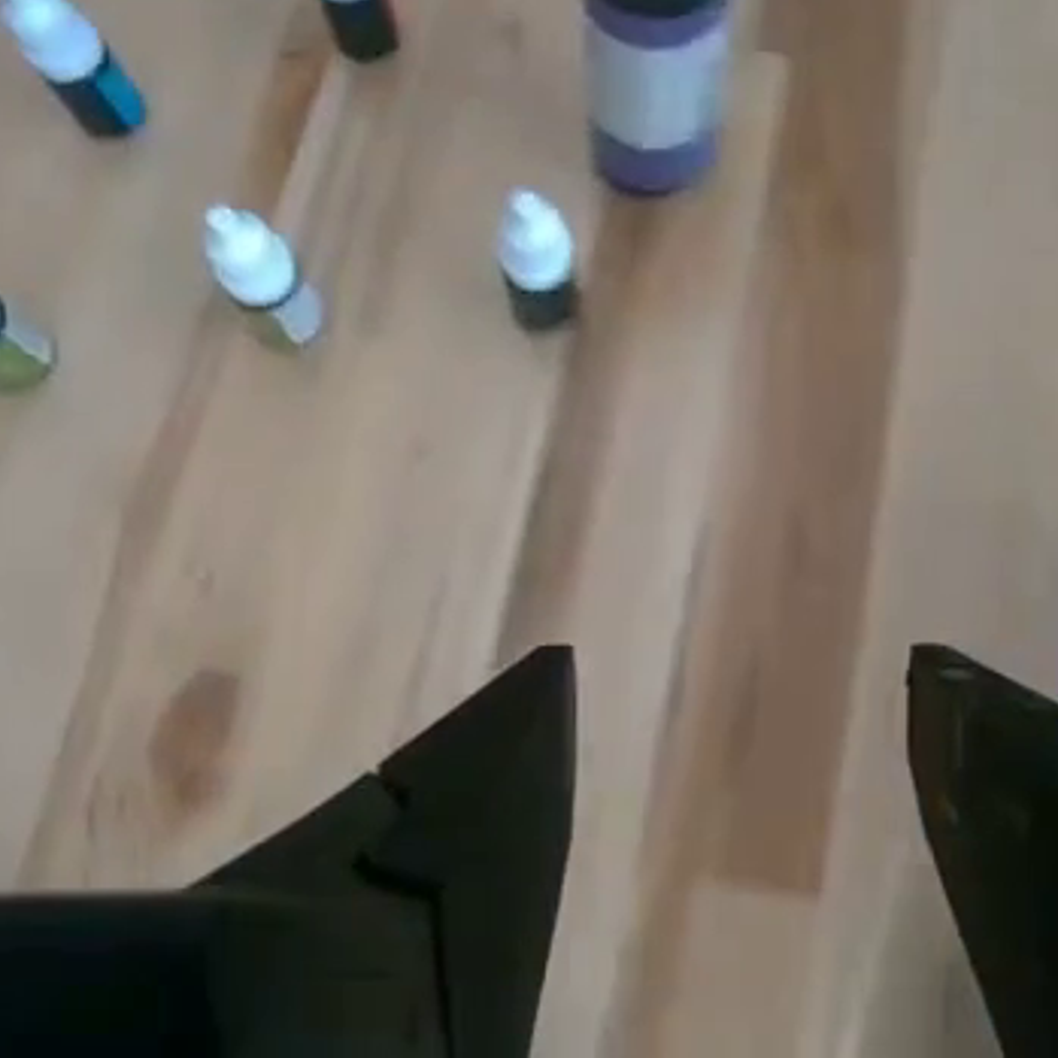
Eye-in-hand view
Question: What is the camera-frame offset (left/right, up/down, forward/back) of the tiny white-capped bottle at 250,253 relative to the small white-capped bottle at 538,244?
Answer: left by 6.5 centimetres, down by 0.3 centimetres, back by 0.4 centimetres

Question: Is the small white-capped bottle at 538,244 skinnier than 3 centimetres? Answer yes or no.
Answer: yes

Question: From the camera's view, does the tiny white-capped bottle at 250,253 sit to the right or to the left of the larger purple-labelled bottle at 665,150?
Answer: left

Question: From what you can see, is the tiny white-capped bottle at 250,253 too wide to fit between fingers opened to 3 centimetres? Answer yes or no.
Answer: no

